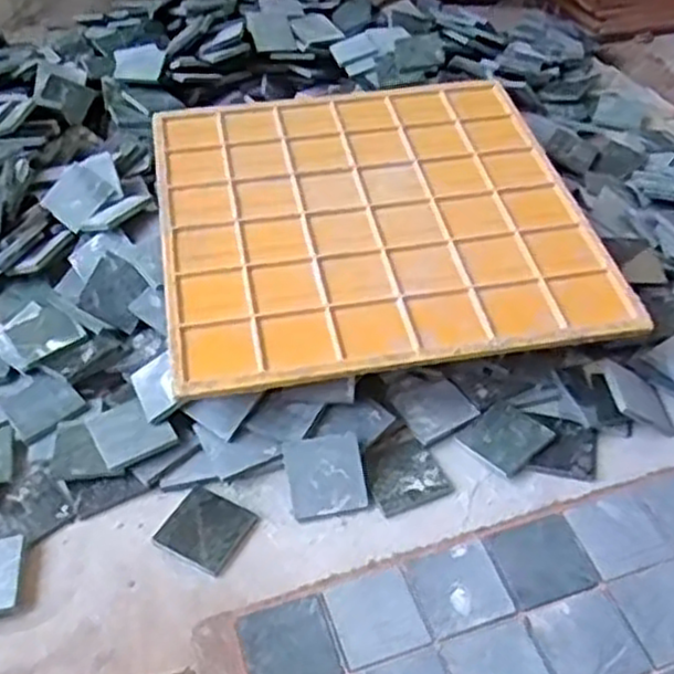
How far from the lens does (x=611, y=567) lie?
46.8cm

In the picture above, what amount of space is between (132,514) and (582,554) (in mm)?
282

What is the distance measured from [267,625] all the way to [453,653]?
10.4 cm

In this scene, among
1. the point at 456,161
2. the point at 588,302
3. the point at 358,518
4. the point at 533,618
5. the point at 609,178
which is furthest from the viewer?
the point at 609,178

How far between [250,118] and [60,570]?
40.2 centimetres

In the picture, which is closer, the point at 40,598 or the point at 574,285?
the point at 40,598

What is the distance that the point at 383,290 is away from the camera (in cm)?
56.2

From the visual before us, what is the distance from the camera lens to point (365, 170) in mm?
648

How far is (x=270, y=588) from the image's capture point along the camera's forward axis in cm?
48.0

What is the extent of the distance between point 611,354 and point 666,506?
0.137 meters

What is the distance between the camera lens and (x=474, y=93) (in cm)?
72.5

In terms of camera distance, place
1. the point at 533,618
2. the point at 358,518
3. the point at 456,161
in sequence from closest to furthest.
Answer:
the point at 533,618 < the point at 358,518 < the point at 456,161

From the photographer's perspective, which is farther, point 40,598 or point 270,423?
point 270,423

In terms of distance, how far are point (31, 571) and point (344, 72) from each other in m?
0.610

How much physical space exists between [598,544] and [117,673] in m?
0.287

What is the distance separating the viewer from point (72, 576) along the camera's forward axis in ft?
1.597

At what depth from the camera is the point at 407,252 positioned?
58.8 cm

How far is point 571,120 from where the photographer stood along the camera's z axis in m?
0.873

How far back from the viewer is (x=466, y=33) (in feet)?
3.073

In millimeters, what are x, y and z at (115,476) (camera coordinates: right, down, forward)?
(-146, 92, 523)

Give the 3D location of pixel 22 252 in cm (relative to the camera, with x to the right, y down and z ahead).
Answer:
(-25.2, -6.8, 63.7)

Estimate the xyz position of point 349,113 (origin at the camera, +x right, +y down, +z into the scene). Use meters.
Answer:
(0.011, -0.197, 0.705)
